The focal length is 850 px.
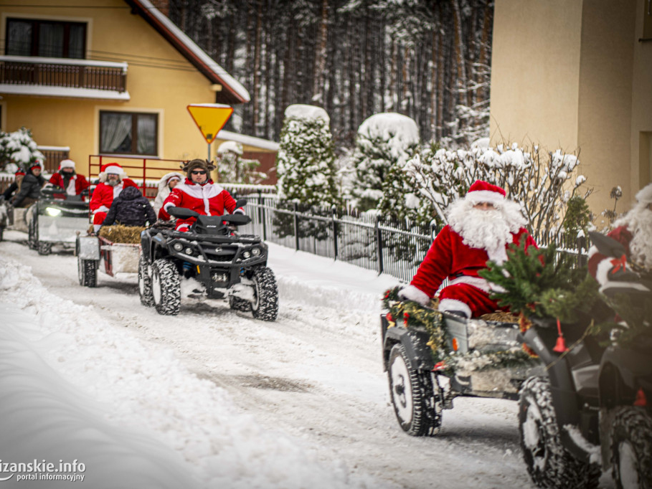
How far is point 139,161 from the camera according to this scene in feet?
102

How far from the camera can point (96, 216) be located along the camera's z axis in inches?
520

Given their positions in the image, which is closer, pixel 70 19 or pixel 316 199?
pixel 316 199

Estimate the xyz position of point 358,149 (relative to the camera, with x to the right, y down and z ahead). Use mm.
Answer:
(809, -2331, 20834)

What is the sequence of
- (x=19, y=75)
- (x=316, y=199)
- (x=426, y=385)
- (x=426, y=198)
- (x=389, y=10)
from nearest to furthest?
(x=426, y=385)
(x=426, y=198)
(x=316, y=199)
(x=19, y=75)
(x=389, y=10)

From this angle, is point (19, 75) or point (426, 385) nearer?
point (426, 385)

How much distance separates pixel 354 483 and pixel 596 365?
142 centimetres

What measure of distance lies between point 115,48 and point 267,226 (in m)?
15.1

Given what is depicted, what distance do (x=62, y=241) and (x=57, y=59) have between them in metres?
17.3

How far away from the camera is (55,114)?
104 ft

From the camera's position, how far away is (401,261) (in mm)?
12711

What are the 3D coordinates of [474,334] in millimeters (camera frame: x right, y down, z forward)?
(854, 518, 4888)

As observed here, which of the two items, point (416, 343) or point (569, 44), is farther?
point (569, 44)

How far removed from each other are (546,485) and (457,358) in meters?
0.93

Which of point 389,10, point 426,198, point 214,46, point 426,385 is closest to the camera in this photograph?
point 426,385

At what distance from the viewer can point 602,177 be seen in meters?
15.6

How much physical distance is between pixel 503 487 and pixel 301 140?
58.2ft

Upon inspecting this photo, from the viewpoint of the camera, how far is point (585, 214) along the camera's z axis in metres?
11.7

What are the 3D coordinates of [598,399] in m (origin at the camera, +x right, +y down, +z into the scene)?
(1.30, 0.74, 4.06)

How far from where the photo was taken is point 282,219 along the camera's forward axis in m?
18.4

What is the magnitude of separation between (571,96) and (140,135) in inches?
789

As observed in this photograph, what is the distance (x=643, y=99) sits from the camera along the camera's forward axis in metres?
15.3

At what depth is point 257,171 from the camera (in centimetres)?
4110
